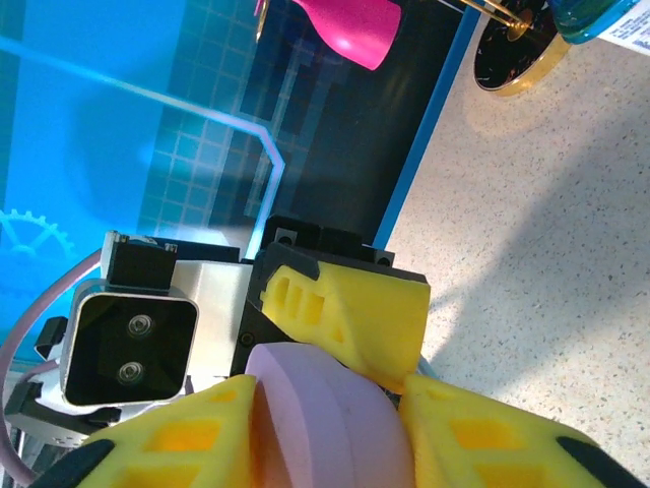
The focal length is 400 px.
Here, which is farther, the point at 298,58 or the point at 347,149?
the point at 347,149

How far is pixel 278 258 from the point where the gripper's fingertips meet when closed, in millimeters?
56

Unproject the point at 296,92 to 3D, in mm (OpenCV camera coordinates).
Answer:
(-50, -254, 647)

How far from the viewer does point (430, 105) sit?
2.238 ft

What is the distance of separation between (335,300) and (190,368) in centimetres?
9.8

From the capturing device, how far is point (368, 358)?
9.3cm

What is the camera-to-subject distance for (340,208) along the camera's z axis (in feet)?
2.413

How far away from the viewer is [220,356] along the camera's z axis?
175 mm

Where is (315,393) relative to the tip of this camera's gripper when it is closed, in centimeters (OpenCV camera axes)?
(-0.4, -0.6, -1.6)

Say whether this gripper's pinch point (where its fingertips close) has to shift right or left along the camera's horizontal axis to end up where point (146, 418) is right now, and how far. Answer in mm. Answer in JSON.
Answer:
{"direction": "left", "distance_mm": 33}

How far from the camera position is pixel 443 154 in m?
0.592

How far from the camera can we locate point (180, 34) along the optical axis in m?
0.581

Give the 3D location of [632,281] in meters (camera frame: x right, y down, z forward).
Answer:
(0.230, 0.025, 0.296)

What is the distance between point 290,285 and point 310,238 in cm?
4.7

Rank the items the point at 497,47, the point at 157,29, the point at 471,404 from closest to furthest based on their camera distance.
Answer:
the point at 471,404 → the point at 497,47 → the point at 157,29

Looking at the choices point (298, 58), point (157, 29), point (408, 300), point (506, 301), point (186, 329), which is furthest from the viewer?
point (298, 58)

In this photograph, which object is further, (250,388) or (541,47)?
(541,47)

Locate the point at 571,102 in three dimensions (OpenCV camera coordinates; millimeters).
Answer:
(243, -145, 391)

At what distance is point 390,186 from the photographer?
29.20 inches

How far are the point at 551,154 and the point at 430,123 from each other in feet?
0.959

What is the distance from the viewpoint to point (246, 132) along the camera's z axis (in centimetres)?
65.1

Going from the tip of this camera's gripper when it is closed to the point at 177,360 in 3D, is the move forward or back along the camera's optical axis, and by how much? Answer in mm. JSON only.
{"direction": "forward", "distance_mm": 59}

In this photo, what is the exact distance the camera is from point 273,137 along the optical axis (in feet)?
2.179

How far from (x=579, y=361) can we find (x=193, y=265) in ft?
1.024

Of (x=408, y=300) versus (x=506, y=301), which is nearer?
(x=408, y=300)

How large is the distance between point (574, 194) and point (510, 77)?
0.176 m

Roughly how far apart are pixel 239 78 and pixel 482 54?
0.358 metres
